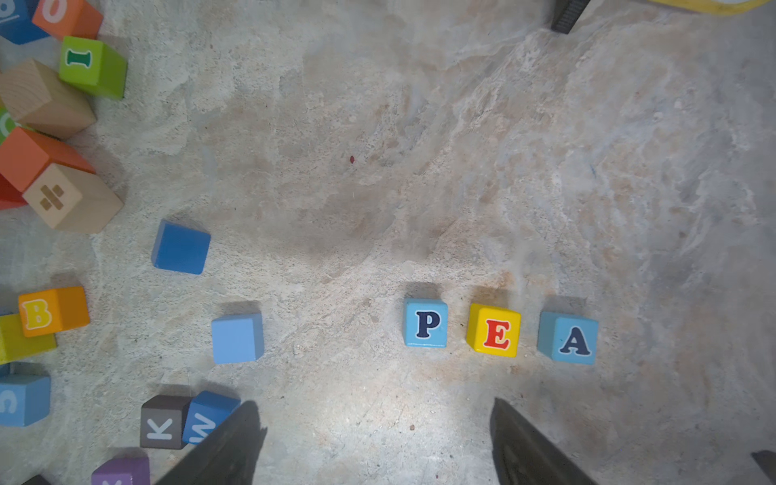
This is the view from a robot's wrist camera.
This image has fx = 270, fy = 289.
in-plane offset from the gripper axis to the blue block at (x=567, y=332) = right 0.13 metres and down 0.04 metres
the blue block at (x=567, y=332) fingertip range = 0.15 metres
